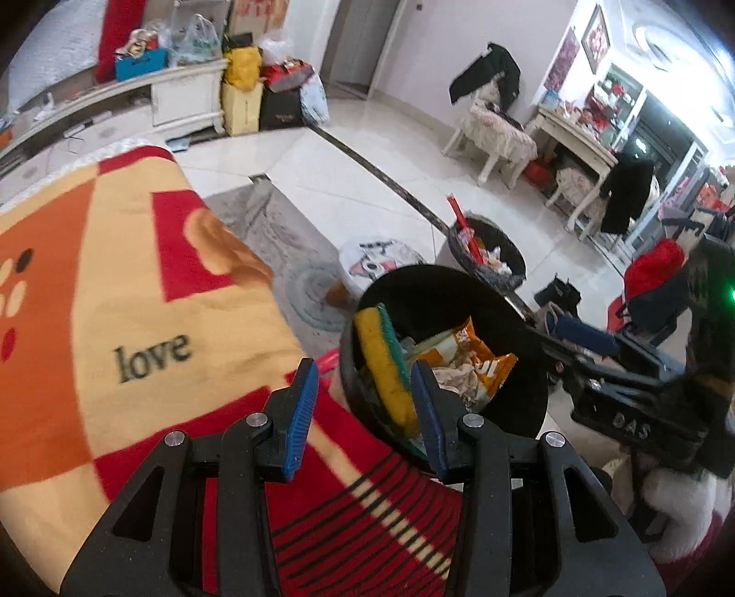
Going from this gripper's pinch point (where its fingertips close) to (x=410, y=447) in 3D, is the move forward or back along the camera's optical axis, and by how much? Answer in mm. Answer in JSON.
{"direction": "forward", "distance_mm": 32}

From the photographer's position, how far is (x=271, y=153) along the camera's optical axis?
1.296 m

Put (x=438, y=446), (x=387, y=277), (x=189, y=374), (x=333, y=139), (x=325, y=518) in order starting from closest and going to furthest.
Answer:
(x=438, y=446), (x=325, y=518), (x=189, y=374), (x=387, y=277), (x=333, y=139)

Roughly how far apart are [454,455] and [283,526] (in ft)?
0.335

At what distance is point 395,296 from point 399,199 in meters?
1.132

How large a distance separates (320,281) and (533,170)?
2649mm

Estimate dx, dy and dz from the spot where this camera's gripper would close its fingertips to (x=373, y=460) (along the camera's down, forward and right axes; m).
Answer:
(0.056, 0.012, 0.006)

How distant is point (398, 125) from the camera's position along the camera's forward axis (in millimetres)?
2147

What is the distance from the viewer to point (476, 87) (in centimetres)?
146.6

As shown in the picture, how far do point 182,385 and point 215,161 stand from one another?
1.398m

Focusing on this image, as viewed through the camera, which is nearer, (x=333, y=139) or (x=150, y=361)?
(x=150, y=361)

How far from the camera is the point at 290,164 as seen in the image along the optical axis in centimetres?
125.0

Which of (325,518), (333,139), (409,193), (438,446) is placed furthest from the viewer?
(333,139)

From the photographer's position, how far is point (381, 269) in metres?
0.699

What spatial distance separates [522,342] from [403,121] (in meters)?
2.717

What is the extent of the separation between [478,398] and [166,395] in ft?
0.925

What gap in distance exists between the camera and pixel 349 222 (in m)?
1.071

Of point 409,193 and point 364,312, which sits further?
point 409,193

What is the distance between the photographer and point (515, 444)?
69mm

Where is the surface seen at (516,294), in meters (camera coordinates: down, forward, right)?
(-0.025, 1.108, 0.666)

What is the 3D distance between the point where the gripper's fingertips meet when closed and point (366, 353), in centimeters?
7.1

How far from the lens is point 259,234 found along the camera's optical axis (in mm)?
906

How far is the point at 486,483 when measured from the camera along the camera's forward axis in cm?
5.2

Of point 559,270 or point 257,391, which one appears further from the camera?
point 559,270

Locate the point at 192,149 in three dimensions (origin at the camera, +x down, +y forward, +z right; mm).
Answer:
(-825, 1178, -937)

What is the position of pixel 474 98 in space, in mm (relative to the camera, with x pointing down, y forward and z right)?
(-1461, 1553, 804)

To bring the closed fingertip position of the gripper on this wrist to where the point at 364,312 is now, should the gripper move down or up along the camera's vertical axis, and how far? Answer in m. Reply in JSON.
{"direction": "up", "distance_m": 0.026}
